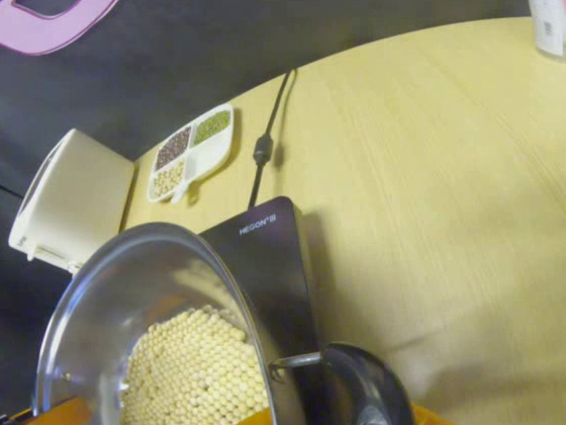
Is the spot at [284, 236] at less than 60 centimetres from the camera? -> yes
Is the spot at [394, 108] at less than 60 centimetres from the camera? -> yes
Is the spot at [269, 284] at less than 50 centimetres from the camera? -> yes
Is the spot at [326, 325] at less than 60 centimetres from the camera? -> yes
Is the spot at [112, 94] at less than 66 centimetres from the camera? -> yes
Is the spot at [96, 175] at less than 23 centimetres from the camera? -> no
